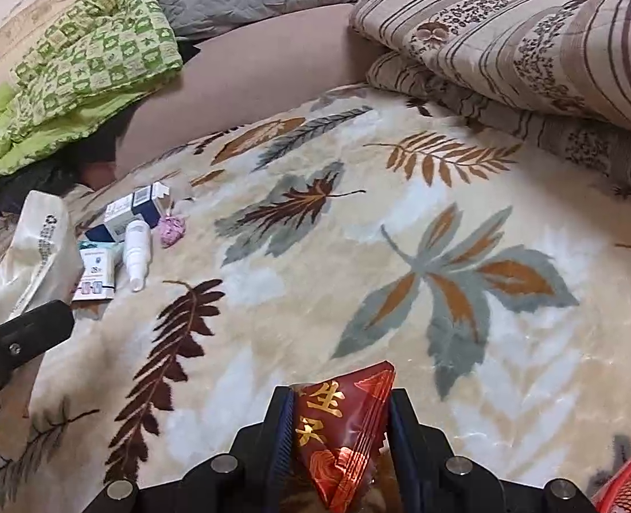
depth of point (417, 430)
~3.4 in
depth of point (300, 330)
~8.3 in
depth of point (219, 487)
~2.5 in
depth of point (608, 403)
~5.0 in
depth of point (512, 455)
~5.1 in
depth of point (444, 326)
~7.5 in
